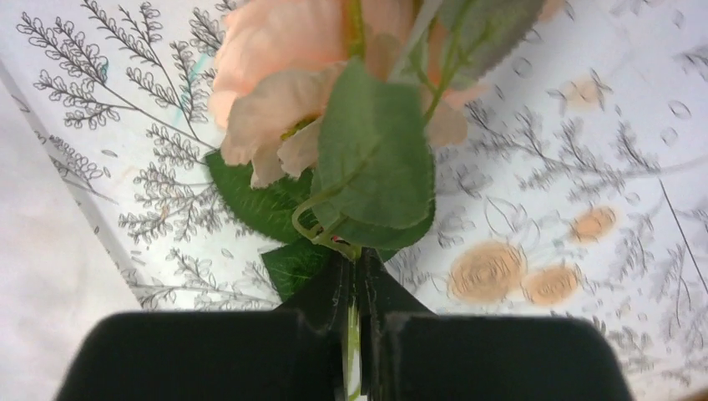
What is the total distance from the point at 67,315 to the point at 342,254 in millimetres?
138

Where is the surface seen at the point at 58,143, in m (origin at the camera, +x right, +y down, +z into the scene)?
(-0.105, -0.022, 0.125)

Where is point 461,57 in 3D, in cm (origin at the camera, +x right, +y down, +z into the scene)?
(2.8, -3.9, 9.5)

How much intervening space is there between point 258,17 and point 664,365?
0.318 m

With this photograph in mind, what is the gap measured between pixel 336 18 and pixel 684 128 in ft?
0.517

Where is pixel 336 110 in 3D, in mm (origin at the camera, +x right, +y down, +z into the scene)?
(-5, -24, 92)

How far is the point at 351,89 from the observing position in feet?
0.294

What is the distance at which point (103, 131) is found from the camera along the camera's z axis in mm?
125

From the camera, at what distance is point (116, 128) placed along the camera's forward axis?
0.412 ft

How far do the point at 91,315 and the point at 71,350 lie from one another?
0.027m

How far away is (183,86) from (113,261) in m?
0.084

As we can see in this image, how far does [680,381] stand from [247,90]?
340 millimetres

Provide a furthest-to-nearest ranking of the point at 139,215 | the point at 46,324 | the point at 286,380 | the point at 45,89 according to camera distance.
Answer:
the point at 46,324
the point at 139,215
the point at 45,89
the point at 286,380

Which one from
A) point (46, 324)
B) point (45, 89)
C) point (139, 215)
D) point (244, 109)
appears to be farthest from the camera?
point (46, 324)

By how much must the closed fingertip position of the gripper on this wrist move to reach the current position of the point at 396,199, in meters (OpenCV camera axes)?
(0.011, -0.020, -0.057)

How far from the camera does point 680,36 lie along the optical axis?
133 mm

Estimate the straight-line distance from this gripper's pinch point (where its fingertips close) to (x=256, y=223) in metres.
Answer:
0.041

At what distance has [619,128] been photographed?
0.489 feet

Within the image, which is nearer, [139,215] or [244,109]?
[244,109]

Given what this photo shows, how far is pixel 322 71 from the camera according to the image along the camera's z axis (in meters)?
0.096

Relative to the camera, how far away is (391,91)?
88 millimetres

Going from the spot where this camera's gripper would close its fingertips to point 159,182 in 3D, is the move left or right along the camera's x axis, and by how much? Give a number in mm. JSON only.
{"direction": "left", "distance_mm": 75}

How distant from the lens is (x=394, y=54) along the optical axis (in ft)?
0.300

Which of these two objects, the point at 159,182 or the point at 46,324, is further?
the point at 46,324

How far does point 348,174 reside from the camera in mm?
93

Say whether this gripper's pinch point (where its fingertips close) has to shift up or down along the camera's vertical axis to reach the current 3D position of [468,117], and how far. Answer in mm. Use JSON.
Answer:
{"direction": "up", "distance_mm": 52}

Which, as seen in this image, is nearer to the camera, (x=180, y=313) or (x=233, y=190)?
(x=180, y=313)
